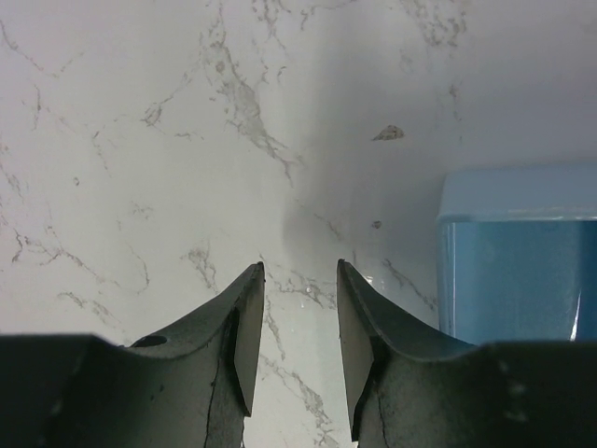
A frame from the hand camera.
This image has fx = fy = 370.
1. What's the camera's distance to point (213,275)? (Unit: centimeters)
Point (213,275) sits 19.1 centimeters from the camera.
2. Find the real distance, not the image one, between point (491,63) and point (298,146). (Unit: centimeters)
The estimated distance from point (298,146) to point (491,63) is 7.8 centimeters.
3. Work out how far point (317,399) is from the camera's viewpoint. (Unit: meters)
Seen from the camera, point (317,399) lies at a depth of 0.194 meters.
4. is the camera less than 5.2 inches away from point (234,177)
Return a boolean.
False
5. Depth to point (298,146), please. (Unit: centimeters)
Looking through the camera, point (298,146) is about 15.7 centimeters away.
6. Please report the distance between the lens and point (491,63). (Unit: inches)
The z-distance from the camera to point (491,63) is 5.0 inches.
